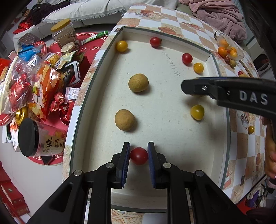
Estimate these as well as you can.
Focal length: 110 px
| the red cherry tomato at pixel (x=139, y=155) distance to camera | 4.4 inches |
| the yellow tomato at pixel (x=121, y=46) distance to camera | 6.2 inches |
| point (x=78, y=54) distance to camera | 15.2 inches |
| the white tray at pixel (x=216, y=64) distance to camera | 6.2 inches |
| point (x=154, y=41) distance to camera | 6.6 inches |
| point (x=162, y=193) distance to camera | 4.7 inches |
